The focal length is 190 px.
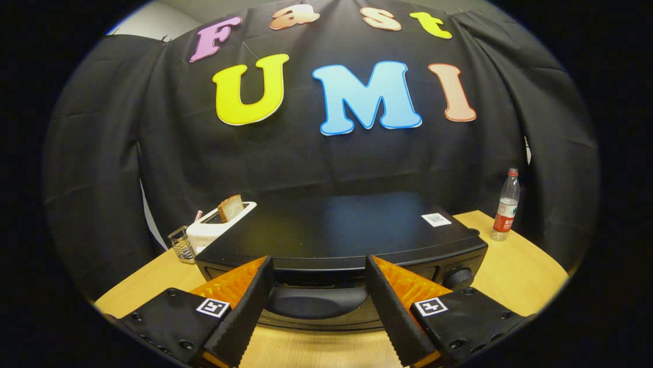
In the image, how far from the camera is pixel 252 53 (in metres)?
0.53

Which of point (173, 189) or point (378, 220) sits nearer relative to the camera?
point (378, 220)

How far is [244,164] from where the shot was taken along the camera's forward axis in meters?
0.60

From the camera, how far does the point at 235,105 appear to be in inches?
22.17

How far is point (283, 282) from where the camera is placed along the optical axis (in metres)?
0.15

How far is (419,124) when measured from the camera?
56.7 cm

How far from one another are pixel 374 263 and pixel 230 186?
62.7 centimetres

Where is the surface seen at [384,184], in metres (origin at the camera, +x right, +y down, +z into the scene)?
(0.195, 0.000, 0.612)

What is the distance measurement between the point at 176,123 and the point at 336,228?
2.668ft

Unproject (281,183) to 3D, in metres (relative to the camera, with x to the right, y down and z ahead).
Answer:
(-0.149, -0.002, 0.618)

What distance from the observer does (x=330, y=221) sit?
0.799 feet

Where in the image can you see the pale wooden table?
[529, 278]

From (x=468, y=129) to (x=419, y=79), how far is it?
0.29 metres

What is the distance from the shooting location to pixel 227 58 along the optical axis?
52.6 centimetres

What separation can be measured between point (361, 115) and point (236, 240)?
54.5 centimetres

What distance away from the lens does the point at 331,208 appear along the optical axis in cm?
29.4

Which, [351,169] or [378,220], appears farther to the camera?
[351,169]

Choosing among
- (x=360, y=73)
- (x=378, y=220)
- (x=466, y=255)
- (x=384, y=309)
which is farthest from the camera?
(x=360, y=73)
